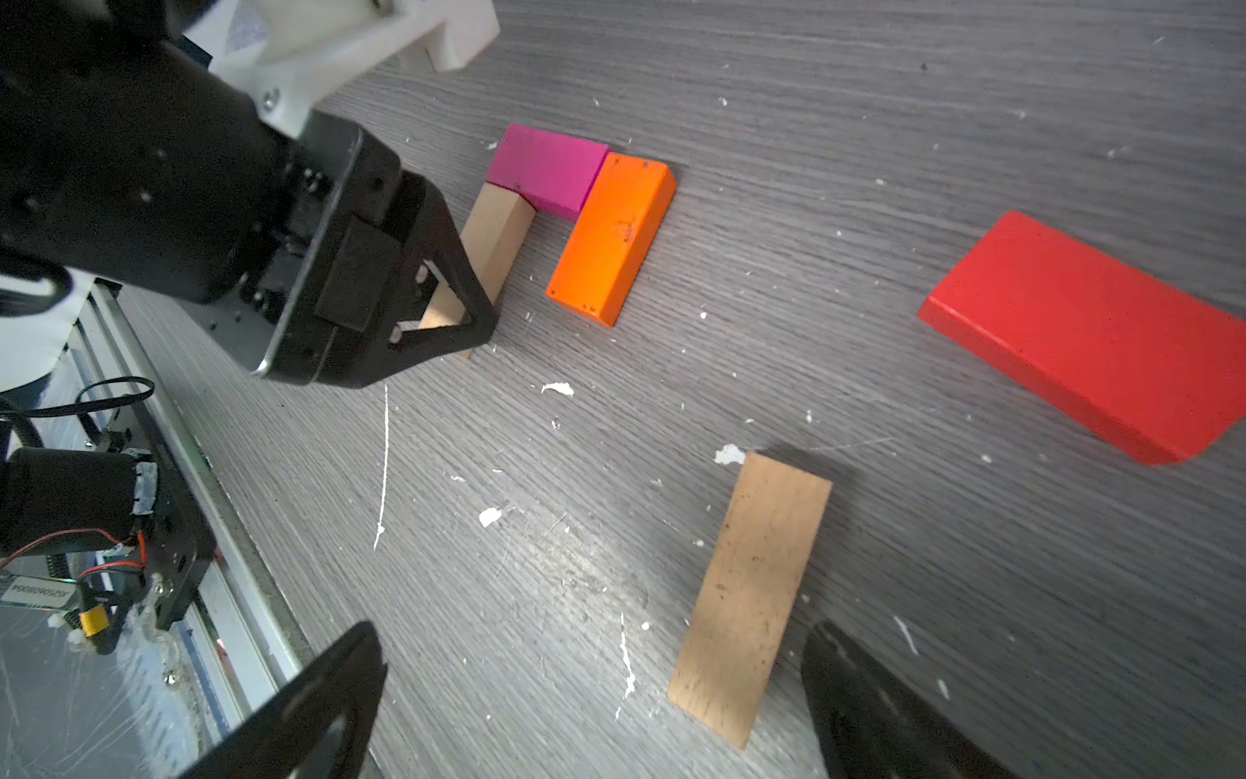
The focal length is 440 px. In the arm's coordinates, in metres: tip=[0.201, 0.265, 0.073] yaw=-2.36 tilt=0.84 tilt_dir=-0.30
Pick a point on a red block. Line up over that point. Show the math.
Red block: pixel (1091, 339)
Where the gripper would land: (687, 596)
Gap right in the picture ≈ 0.107 m
Gap up in the picture ≈ 0.063 m
Picture right, in the arm's axes = (cos(yaw), sin(yaw)) = (cos(-2.36), sin(-2.36)) = (-0.710, -0.704)
Picture up, in the arm's axes = (-sin(yaw), cos(yaw)) = (0.704, -0.710)
Move = gap right · picture right + gap up · picture up = 0.107 · (-0.710, -0.704) + 0.063 · (0.704, -0.710) = (-0.032, -0.120) m
Target = tip + move = (0.201, 0.265) + (-0.032, -0.120) = (0.169, 0.145) m
Length of the move = √((-0.032)² + (-0.120)²) = 0.124 m
Lined up already (within 0.02 m)? 0.124 ≥ 0.02, so no
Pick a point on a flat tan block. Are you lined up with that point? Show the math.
Flat tan block: pixel (747, 602)
Where the gripper would land: (687, 596)
Gap right in the picture ≈ 0.023 m
Gap up in the picture ≈ 0.002 m
Picture right, in the arm's axes = (cos(yaw), sin(yaw)) = (cos(-2.36), sin(-2.36)) = (-0.710, -0.704)
Picture up, in the arm's axes = (-sin(yaw), cos(yaw)) = (0.704, -0.710)
Move = gap right · picture right + gap up · picture up = 0.023 · (-0.710, -0.704) + 0.002 · (0.704, -0.710) = (-0.015, -0.018) m
Target = tip + move = (0.201, 0.265) + (-0.015, -0.018) = (0.186, 0.247) m
Length of the move = √((-0.015)² + (-0.018)²) = 0.023 m
Lined up (within 0.02 m)? 0.023 ≥ 0.02, so no
